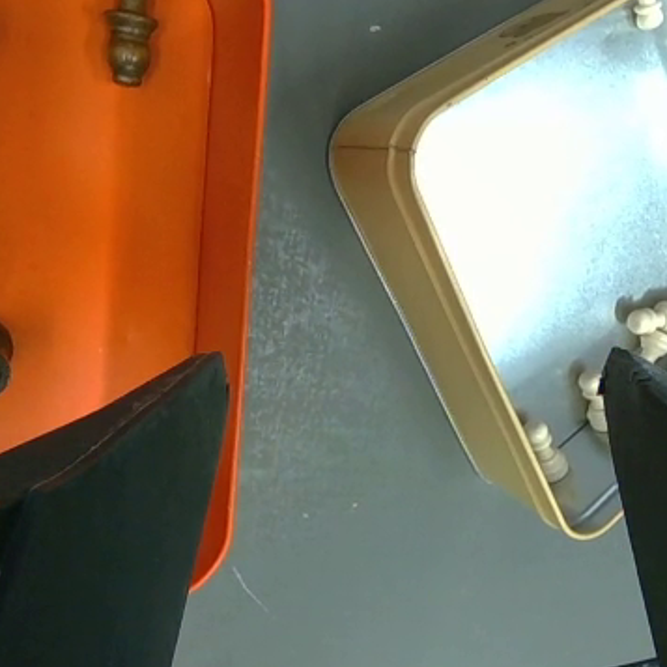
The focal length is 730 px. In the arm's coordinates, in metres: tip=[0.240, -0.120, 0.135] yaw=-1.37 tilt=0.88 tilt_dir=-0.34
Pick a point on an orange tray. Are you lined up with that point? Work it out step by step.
Orange tray: pixel (43, 197)
Where the gripper would land, going straight down: (231, 289)
Error right in the image ≈ -0.057 m
Error up in the image ≈ 0.033 m
Image right, in the arm's axes = (cos(yaw), sin(yaw)) = (cos(-1.37), sin(-1.37)) = (0.199, -0.980)
Image up, in the arm's axes = (-sin(yaw), cos(yaw)) = (0.980, 0.199)
Move = error right × image right + error up × image up = -0.057 × (0.199, -0.980) + 0.033 × (0.980, 0.199) = (0.021, 0.062) m
Target = tip + move = (0.240, -0.120) + (0.021, 0.062) = (0.261, -0.058) m
Length of the move = √(0.021² + 0.062²) = 0.065 m
Lined up (within 0.02 m)? 0.065 ≥ 0.02, so no
